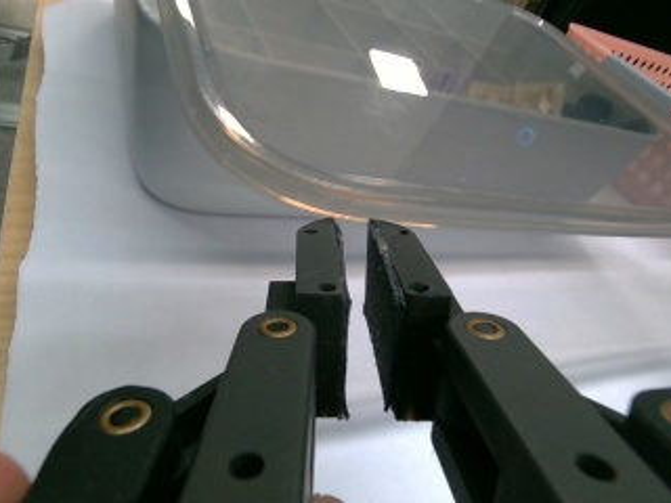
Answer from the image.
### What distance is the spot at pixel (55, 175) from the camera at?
18.9 cm.

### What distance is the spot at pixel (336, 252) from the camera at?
9.5 cm.

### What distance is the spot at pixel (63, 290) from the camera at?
15.5 cm.

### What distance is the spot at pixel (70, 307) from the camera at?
15.2 cm.

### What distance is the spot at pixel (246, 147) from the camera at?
13.5 cm.

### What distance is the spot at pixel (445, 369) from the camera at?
7.8 cm.

